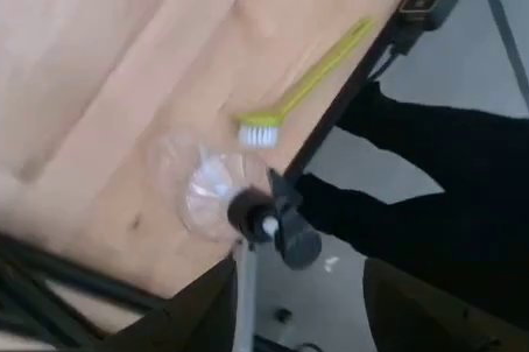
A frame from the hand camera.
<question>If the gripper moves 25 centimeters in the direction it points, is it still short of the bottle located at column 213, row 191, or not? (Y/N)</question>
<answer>N</answer>
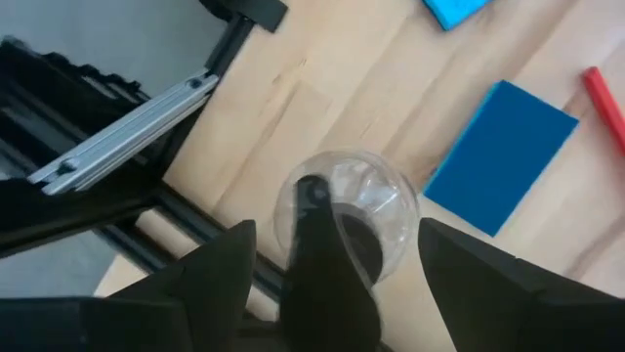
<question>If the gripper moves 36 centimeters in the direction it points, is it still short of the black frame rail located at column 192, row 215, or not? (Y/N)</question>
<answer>N</answer>
